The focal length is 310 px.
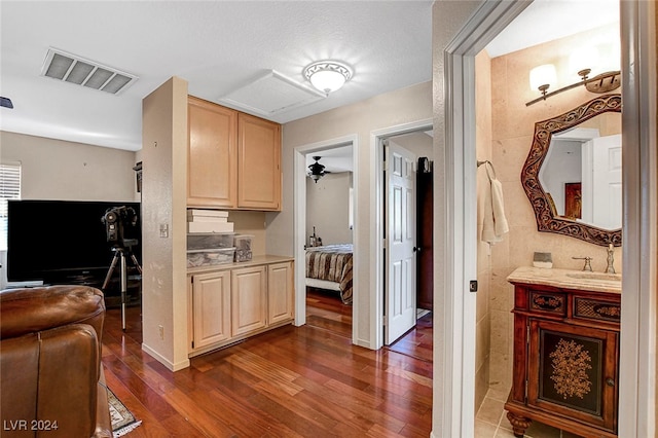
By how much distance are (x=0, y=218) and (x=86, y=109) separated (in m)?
2.15

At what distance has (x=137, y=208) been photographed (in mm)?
4523

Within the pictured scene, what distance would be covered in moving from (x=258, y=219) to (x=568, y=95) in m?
3.28

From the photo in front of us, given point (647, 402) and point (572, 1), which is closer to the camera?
point (647, 402)

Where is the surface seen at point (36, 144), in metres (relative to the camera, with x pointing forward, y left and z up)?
(4.26, 4.07, 1.04)

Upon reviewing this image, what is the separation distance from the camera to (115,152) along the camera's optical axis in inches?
197

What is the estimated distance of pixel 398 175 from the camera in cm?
329

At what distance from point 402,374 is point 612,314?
4.91 ft

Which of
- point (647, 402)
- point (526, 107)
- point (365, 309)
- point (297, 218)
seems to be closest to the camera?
point (647, 402)

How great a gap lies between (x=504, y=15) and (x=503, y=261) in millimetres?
1609

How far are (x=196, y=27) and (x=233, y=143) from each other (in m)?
1.47

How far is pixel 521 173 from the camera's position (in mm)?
2168

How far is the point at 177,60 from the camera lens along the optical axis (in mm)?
2301

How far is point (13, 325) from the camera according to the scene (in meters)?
0.89

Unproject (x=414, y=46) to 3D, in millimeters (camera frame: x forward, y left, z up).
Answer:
(2129, -598, 1199)

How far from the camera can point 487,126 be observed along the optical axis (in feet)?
7.10

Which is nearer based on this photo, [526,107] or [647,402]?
[647,402]

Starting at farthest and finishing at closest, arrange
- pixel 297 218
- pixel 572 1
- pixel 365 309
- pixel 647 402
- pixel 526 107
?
pixel 297 218 → pixel 365 309 → pixel 526 107 → pixel 572 1 → pixel 647 402

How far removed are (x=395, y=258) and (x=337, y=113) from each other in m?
1.66

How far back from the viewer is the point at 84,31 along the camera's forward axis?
6.32ft

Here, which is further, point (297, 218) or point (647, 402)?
point (297, 218)

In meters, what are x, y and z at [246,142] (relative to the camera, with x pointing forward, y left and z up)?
(3.43, 0.93, 0.86)

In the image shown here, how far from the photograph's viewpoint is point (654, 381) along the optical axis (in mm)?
703
